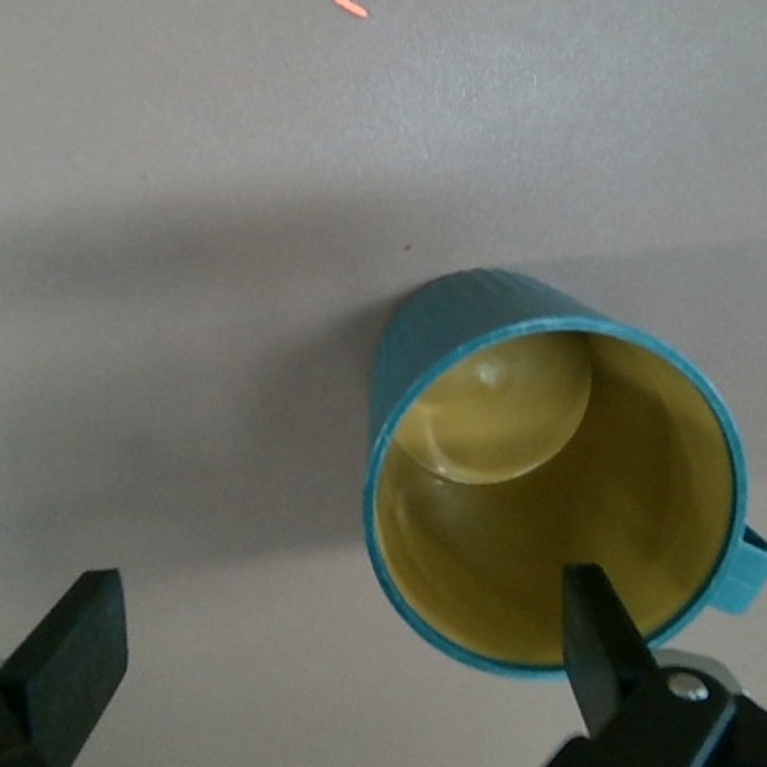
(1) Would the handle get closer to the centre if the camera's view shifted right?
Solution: Yes
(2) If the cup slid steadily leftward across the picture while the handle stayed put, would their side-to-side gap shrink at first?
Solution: No
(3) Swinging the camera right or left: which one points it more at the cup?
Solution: Right
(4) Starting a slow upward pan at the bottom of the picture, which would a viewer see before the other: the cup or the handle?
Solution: The handle
